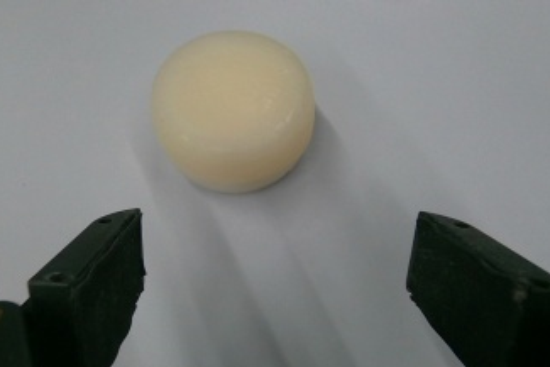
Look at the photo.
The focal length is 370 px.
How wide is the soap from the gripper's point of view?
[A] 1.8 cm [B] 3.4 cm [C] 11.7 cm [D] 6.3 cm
D
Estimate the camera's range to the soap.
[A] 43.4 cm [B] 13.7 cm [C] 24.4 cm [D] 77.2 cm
B
